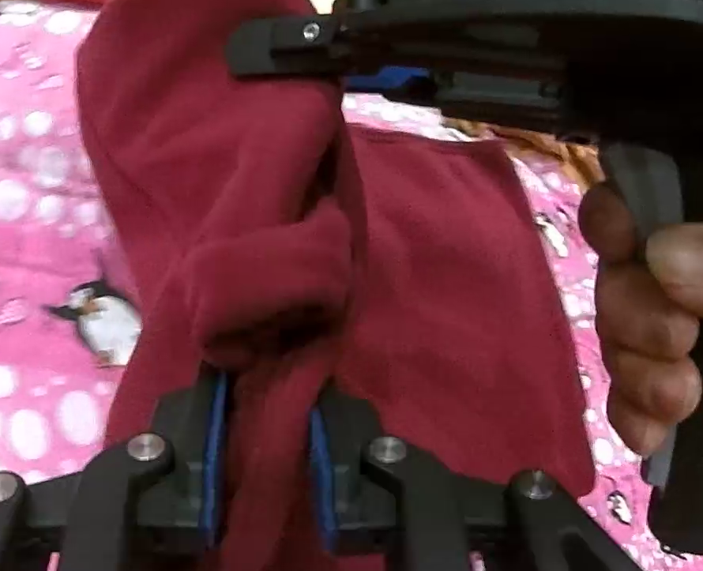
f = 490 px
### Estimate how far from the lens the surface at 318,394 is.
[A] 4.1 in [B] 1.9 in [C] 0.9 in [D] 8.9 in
[A] 4.1 in

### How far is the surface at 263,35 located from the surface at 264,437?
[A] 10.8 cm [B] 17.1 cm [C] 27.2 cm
[A] 10.8 cm

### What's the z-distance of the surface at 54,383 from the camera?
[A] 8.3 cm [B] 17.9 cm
[B] 17.9 cm

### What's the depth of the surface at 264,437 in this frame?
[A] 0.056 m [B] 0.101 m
[B] 0.101 m

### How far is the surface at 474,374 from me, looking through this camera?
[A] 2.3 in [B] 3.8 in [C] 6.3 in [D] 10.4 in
[D] 10.4 in

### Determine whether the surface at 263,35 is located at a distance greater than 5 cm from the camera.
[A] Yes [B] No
[A] Yes

